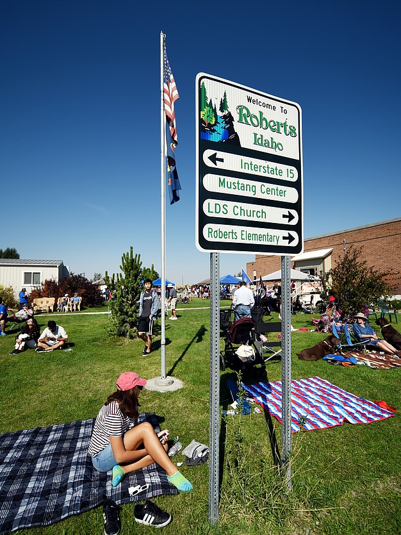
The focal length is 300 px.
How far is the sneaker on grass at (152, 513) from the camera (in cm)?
255.5
